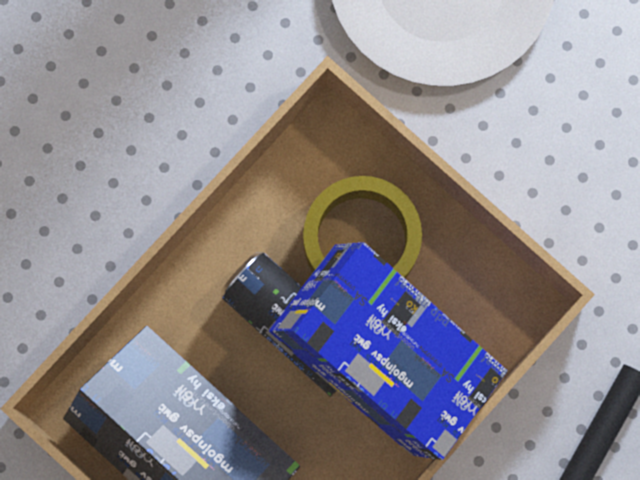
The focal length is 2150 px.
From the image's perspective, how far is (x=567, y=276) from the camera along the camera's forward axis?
178.1cm

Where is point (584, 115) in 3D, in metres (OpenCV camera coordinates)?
(0.231, -0.109, 1.875)

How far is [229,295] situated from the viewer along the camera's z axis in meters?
1.806

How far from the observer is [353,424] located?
1.836 m

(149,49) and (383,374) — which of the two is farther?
(149,49)

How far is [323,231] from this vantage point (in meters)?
1.857

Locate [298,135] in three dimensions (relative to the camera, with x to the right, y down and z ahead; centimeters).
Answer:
(-1.9, -9.1, 186.8)

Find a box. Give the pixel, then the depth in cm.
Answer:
(388, 350), 173.3 cm

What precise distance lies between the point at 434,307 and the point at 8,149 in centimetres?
40.6

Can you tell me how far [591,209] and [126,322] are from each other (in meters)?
0.414

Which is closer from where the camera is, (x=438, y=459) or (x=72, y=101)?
(x=438, y=459)

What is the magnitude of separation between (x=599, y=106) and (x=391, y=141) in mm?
185

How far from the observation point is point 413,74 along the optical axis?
1.858 meters

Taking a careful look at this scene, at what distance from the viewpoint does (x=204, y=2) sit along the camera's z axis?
1.886 m

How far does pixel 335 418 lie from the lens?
1836 mm

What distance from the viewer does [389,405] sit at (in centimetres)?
173.1

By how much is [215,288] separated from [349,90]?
20.7 centimetres
